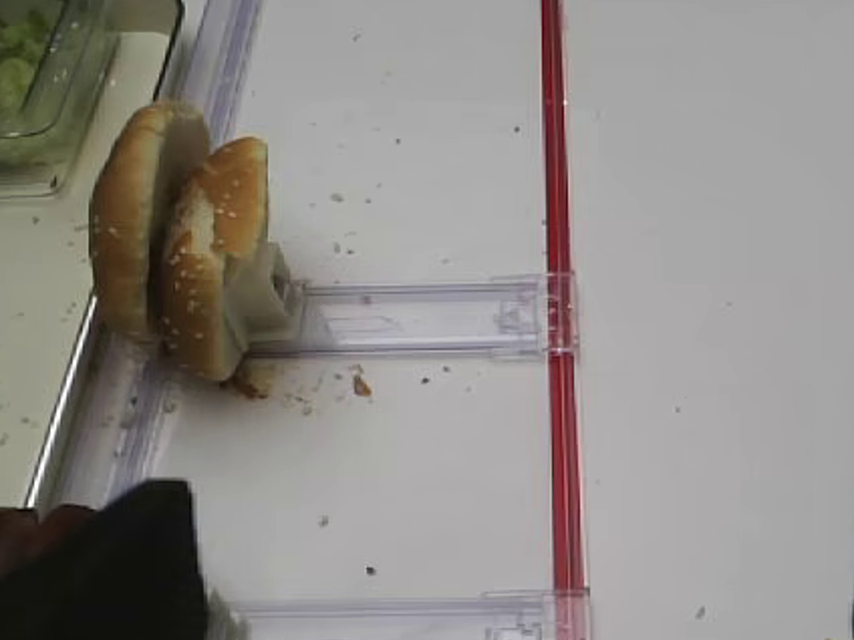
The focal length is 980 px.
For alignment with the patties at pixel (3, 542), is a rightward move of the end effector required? No.
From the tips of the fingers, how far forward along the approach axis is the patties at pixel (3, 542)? Around 13.5 centimetres.
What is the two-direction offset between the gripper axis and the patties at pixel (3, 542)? Left: 14.8 centimetres, down: 9.6 centimetres.
